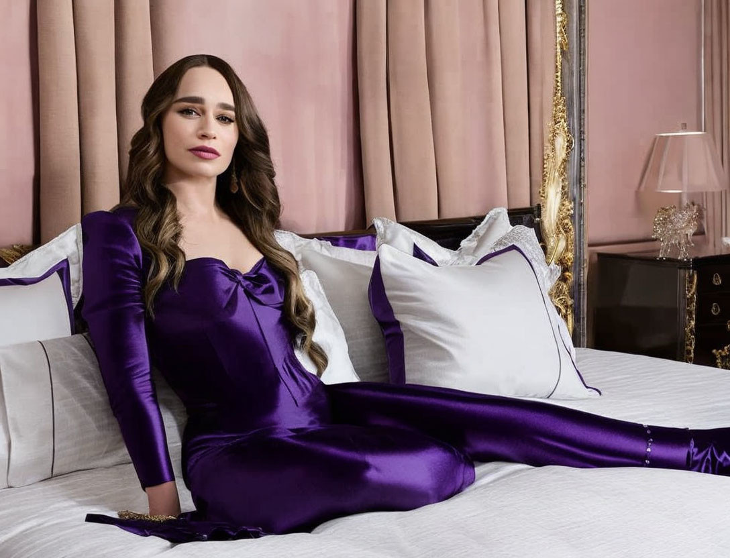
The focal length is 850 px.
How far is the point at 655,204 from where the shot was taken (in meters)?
3.88

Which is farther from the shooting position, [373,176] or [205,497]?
[373,176]

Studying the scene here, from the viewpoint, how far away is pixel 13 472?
4.97ft

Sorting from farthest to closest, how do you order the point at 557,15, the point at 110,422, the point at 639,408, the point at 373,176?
the point at 557,15, the point at 373,176, the point at 639,408, the point at 110,422

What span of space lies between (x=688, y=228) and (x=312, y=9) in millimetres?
1869

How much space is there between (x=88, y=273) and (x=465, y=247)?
121 cm

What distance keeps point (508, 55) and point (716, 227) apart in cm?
161

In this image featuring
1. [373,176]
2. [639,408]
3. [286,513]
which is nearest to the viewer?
[286,513]

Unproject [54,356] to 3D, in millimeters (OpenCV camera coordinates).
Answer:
(-583, 146, 1599)

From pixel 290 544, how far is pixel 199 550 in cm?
12

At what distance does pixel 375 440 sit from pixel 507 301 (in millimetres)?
704

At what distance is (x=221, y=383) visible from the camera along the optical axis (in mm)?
1614

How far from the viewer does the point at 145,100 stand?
6.19 feet

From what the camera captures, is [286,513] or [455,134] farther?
[455,134]

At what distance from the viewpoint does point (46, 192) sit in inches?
79.4

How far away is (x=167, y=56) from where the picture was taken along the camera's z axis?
7.38 ft

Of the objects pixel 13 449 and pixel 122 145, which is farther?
pixel 122 145

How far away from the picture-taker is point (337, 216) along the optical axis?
2688 millimetres

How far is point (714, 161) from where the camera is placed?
3.60 m

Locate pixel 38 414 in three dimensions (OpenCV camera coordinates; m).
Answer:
(-0.59, 0.24, 1.54)

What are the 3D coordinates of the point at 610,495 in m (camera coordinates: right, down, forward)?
(0.37, 0.33, 1.28)

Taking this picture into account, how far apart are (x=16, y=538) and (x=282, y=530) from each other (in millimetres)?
406

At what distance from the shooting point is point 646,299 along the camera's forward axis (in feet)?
11.4
